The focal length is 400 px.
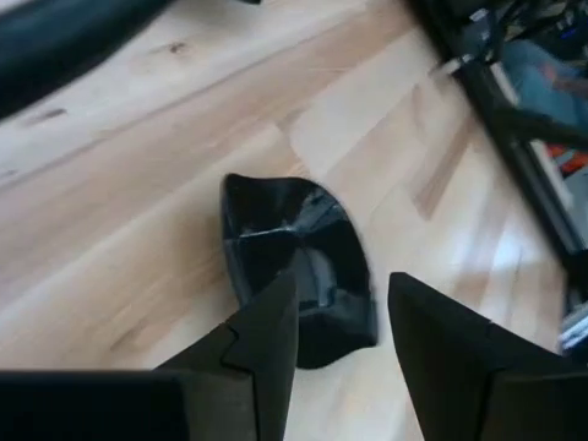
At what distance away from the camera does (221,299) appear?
0.183 m

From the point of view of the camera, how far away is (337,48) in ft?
1.018

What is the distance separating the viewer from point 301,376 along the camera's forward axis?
199mm

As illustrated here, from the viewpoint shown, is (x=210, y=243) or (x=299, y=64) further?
(x=299, y=64)

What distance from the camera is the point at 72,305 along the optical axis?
0.479ft

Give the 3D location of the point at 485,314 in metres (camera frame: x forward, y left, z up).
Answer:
(0.335, -0.166, -0.081)

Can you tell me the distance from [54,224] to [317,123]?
6.72 inches

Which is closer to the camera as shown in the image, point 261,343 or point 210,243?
point 261,343

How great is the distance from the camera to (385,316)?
252 mm

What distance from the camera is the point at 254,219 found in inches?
7.34

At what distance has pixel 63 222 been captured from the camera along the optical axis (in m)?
0.152

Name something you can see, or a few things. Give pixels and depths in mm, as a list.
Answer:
- glossy black dish (339, 260): 206 mm

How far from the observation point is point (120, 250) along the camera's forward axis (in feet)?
0.532

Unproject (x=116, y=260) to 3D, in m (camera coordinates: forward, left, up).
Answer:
(0.160, 0.070, -0.016)

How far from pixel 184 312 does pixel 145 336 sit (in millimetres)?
18

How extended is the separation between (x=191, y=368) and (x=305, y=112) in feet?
0.737

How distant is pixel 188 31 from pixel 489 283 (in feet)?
1.047

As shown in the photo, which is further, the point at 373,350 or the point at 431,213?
the point at 431,213
